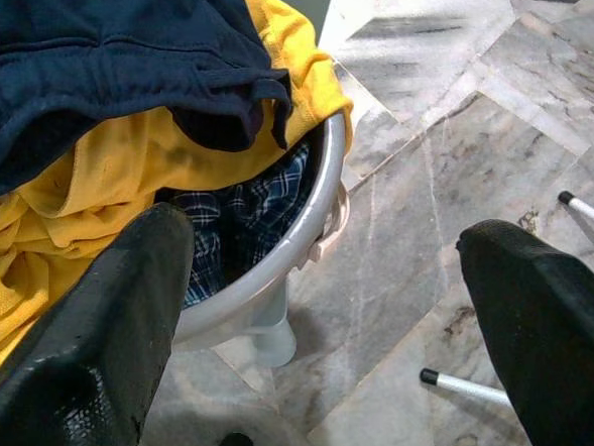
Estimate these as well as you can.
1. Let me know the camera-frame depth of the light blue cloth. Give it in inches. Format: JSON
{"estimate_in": null}
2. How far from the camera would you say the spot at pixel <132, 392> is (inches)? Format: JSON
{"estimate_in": 2.6}
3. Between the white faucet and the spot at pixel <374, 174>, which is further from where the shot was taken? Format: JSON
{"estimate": null}
